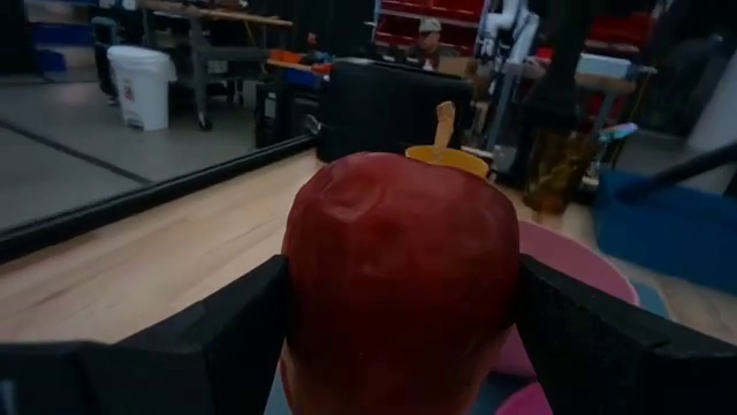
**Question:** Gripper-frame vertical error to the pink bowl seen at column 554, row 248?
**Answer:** 8.1 cm down

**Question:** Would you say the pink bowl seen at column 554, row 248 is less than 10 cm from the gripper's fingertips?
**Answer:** No

